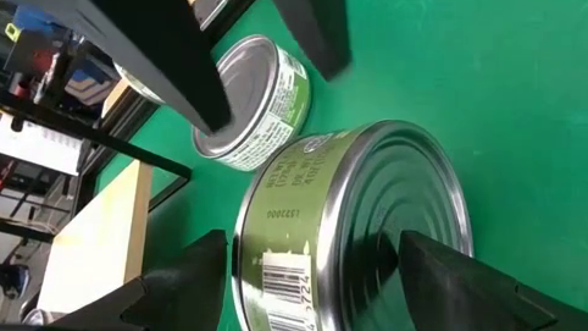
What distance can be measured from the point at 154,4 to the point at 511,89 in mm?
133

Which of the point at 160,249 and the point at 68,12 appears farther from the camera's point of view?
the point at 160,249

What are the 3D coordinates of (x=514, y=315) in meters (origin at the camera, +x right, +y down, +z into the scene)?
(0.034, 0.023, 0.062)

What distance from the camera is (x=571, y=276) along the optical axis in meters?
0.122

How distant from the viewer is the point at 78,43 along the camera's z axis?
174.6 centimetres

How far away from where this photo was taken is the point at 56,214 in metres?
3.396

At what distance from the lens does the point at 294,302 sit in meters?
0.089

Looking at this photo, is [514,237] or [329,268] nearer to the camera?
[329,268]

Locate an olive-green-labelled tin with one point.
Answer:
(345,259)

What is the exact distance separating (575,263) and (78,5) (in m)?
0.161

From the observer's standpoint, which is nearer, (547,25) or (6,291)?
(547,25)

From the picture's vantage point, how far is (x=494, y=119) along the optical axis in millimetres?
156

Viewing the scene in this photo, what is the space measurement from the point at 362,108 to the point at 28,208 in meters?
4.322

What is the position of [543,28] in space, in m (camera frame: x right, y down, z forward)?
(0.096, -0.052, 0.155)

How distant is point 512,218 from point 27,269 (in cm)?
423.6

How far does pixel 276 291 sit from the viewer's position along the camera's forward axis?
0.304ft

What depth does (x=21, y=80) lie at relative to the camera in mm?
1948

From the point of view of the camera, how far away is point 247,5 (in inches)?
13.98
